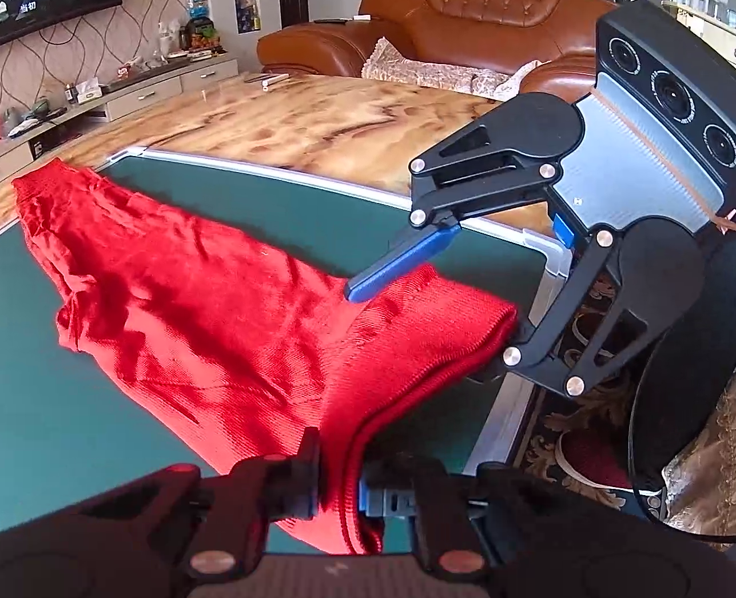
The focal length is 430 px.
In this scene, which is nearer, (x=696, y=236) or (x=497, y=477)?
(x=497, y=477)

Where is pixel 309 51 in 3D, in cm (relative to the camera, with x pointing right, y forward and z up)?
(-22.1, 151.4, 101.2)

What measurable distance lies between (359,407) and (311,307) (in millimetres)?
140

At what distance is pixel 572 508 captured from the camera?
6.7 centimetres

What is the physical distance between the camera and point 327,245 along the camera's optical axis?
0.32 m

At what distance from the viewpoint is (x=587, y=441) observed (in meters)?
0.70

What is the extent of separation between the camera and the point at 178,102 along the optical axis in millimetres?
815

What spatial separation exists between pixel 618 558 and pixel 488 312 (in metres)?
0.10

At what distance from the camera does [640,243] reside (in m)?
0.14

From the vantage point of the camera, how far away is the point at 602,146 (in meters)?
0.16

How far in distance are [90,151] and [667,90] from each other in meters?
0.80

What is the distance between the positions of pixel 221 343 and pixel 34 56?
2336 millimetres

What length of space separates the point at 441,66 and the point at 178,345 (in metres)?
1.73

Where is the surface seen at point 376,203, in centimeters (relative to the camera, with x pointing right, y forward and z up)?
(0.8, 37.5, 8.6)

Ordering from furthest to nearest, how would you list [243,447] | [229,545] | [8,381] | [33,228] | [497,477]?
[33,228]
[8,381]
[243,447]
[497,477]
[229,545]

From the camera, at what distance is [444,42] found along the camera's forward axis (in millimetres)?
1704

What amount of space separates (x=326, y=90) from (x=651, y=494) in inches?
38.38

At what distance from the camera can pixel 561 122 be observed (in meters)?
0.17

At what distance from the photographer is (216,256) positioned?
0.30 m

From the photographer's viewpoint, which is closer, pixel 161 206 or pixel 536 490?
pixel 536 490

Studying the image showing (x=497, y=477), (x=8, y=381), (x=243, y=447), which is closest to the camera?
(x=497, y=477)

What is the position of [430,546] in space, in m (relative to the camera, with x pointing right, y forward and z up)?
(0.010, 0.059, -0.039)
